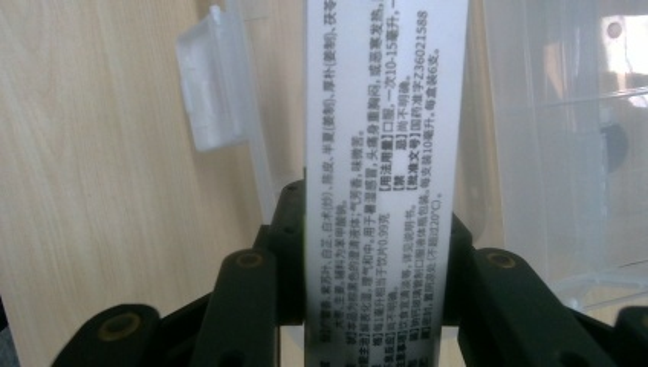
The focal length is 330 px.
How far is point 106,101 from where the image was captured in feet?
0.81

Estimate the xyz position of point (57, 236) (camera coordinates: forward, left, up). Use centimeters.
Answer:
(25.5, 20.6, -4.1)

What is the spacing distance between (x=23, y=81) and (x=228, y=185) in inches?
6.34

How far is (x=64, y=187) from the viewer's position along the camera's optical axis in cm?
25.1

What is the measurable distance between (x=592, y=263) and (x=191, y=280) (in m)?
0.38

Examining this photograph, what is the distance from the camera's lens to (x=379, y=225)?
0.226 ft

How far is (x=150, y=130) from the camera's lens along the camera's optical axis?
0.834 ft

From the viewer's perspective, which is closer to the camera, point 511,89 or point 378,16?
point 378,16

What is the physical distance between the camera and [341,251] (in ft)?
0.23

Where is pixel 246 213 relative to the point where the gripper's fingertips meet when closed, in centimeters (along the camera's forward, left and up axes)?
(16.1, 7.2, -1.8)

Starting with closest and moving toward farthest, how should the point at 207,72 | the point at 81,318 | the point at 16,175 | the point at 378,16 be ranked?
1. the point at 378,16
2. the point at 207,72
3. the point at 16,175
4. the point at 81,318

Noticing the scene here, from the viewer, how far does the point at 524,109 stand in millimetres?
295

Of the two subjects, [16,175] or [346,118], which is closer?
[346,118]

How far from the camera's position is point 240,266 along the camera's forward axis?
0.07 meters

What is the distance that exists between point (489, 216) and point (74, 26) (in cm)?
36.8

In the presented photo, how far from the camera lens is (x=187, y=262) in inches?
10.73

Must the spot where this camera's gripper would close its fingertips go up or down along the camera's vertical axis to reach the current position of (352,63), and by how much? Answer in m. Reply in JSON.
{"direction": "up", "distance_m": 0.029}

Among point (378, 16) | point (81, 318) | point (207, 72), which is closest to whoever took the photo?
point (378, 16)

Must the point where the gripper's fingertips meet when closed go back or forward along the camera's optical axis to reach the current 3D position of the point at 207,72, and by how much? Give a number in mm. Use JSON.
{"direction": "forward", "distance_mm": 77}

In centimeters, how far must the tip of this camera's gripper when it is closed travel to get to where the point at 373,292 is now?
4.4

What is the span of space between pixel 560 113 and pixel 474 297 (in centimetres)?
31.1

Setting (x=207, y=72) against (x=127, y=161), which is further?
(x=127, y=161)

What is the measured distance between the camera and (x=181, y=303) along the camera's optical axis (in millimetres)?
276

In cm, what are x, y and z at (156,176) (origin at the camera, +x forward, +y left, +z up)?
(26.0, 13.1, 0.5)

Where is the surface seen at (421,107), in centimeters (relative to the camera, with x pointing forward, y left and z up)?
(6.5, -1.9, 1.5)

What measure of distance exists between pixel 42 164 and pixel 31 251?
0.07 metres

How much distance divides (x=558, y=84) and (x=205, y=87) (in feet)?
0.99
